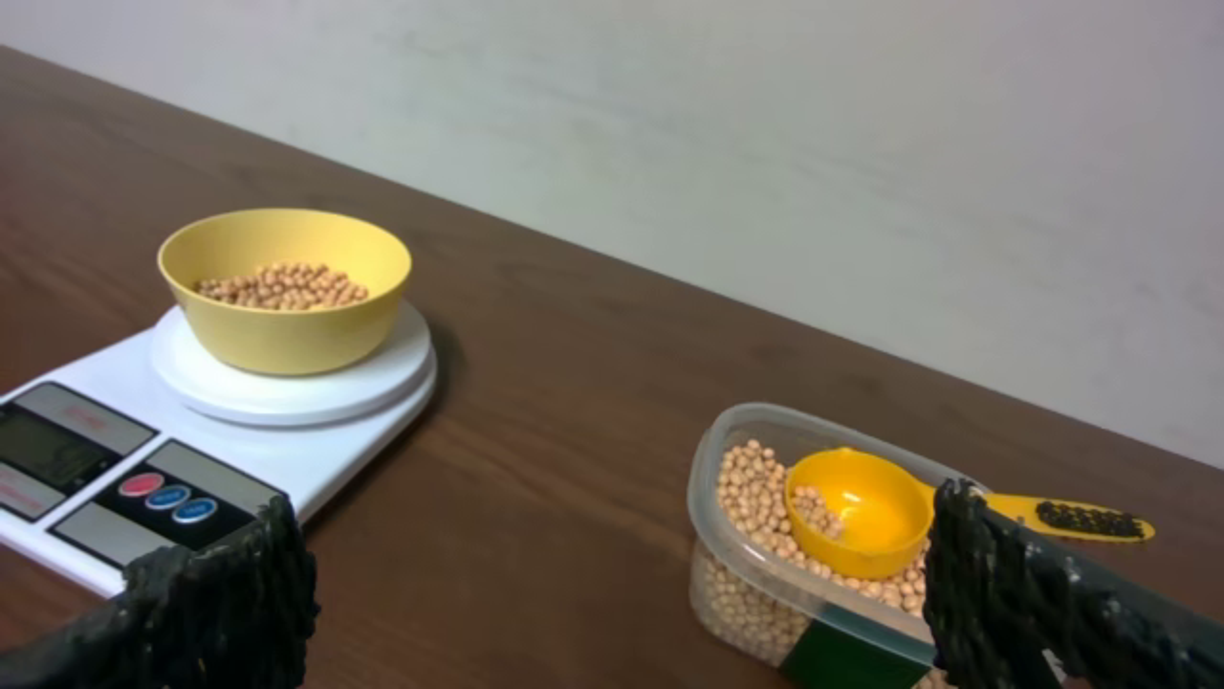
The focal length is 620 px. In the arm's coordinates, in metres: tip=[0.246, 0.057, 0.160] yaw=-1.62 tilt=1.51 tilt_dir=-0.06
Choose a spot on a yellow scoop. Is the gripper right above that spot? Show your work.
Yellow scoop: pixel (882, 500)
Where the gripper would land: below the picture
Error right in the picture ≈ 0.164 m
Error up in the picture ≈ 0.169 m
Picture right, in the arm's axes = (cos(yaw), sin(yaw)) = (cos(-1.62), sin(-1.62)) = (-0.049, -0.999)
Picture up, in the arm's axes = (-sin(yaw), cos(yaw)) = (0.999, -0.049)
Move = error right × picture right + error up × picture up = 0.164 × (-0.049, -0.999) + 0.169 × (0.999, -0.049) = (0.161, -0.172) m
New position = tip + move = (0.246, 0.057) + (0.161, -0.172) = (0.407, -0.115) m
Distance to move = √(0.161² + (-0.172)²) = 0.236 m
Lined up (within 0.02 m)? 0.236 ≥ 0.02, so no
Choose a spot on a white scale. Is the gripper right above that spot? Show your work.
White scale: pixel (155, 439)
Where the gripper would land: below the picture
Error right in the picture ≈ -0.181 m
Error up in the picture ≈ 0.157 m
Picture right, in the arm's axes = (cos(yaw), sin(yaw)) = (cos(-1.62), sin(-1.62)) = (-0.049, -0.999)
Picture up, in the arm's axes = (-sin(yaw), cos(yaw)) = (0.999, -0.049)
Move = error right × picture right + error up × picture up = -0.181 × (-0.049, -0.999) + 0.157 × (0.999, -0.049) = (0.166, 0.173) m
New position = tip + move = (0.246, 0.057) + (0.166, 0.173) = (0.412, 0.230) m
Distance to move = √(0.166² + 0.173²) = 0.240 m
Lined up (within 0.02 m)? 0.240 ≥ 0.02, so no
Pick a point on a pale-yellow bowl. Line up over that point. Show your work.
Pale-yellow bowl: pixel (291, 343)
Where the gripper would land: below the picture
Error right in the picture ≈ -0.133 m
Error up in the picture ≈ 0.189 m
Picture right, in the arm's axes = (cos(yaw), sin(yaw)) = (cos(-1.62), sin(-1.62)) = (-0.049, -0.999)
Picture up, in the arm's axes = (-sin(yaw), cos(yaw)) = (0.999, -0.049)
Move = error right × picture right + error up × picture up = -0.133 × (-0.049, -0.999) + 0.189 × (0.999, -0.049) = (0.195, 0.124) m
New position = tip + move = (0.246, 0.057) + (0.195, 0.124) = (0.441, 0.181) m
Distance to move = √(0.195² + 0.124²) = 0.231 m
Already lined up (within 0.02 m)? 0.231 ≥ 0.02, so no
